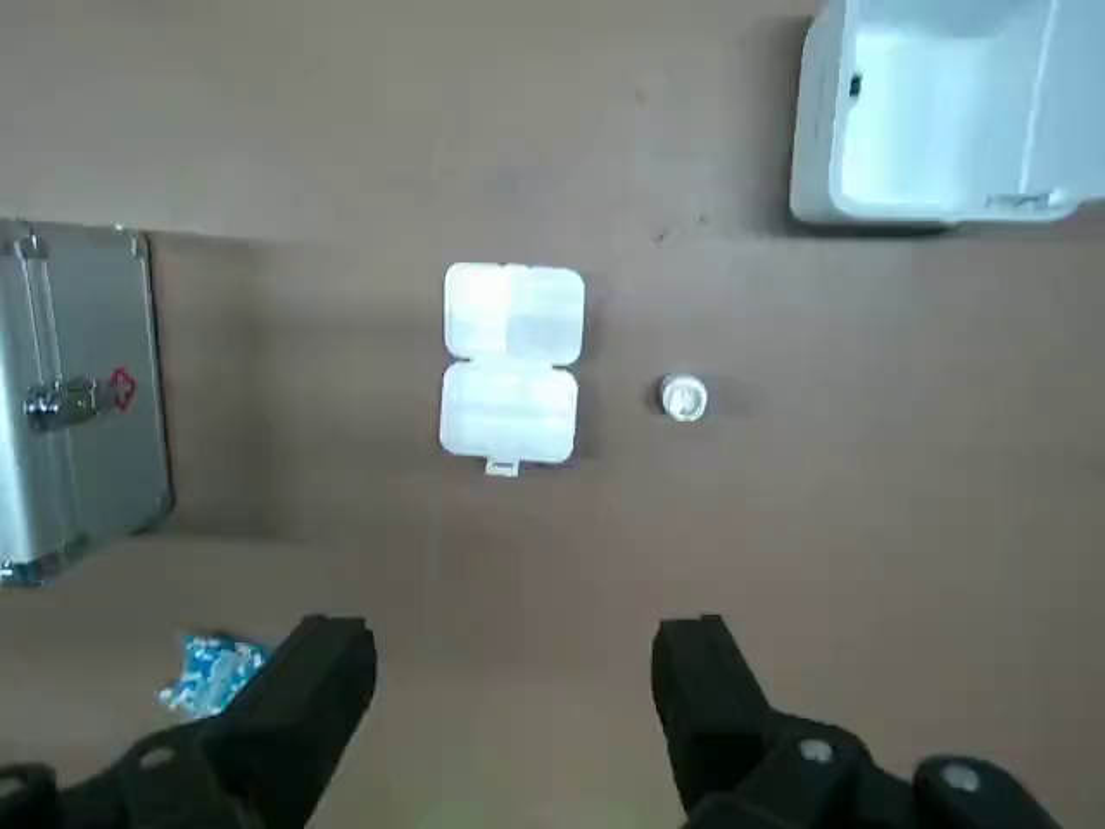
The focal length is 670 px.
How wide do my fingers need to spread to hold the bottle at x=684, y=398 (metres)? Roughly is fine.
approx. 0.04 metres
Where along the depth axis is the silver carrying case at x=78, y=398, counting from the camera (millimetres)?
approx. 471 millimetres
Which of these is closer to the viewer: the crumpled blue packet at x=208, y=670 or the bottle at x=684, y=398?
the bottle
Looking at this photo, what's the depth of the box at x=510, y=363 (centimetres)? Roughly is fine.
approx. 54 centimetres
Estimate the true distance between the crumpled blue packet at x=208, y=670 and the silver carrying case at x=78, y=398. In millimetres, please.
approx. 285 millimetres
